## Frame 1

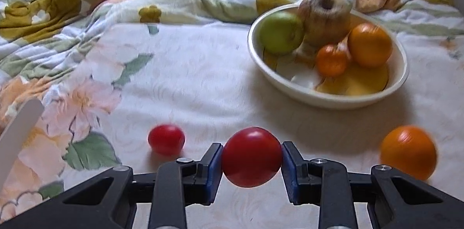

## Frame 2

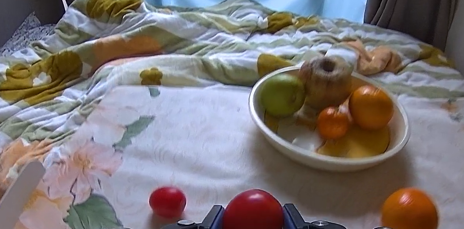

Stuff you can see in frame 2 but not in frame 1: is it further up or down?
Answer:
up
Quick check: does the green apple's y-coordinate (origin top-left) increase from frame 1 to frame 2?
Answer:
yes
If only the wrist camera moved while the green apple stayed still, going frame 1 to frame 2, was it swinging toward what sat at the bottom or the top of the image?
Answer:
the top
